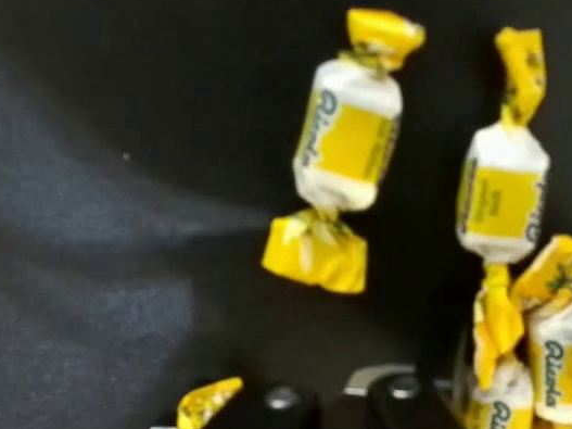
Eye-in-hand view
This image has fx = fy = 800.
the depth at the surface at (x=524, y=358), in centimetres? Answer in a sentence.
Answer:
The depth is 15.8 centimeters.
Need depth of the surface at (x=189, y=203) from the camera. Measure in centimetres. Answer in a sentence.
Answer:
It's 16.3 centimeters away.
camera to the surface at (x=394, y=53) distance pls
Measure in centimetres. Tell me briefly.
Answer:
Approximately 14.4 centimeters.
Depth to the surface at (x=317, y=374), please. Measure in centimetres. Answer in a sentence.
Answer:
That's 17.2 centimeters.
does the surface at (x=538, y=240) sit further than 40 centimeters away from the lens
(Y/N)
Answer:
N
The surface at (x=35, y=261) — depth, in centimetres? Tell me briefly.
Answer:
Roughly 16.6 centimeters.
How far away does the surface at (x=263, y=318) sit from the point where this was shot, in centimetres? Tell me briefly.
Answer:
16.9 centimeters.
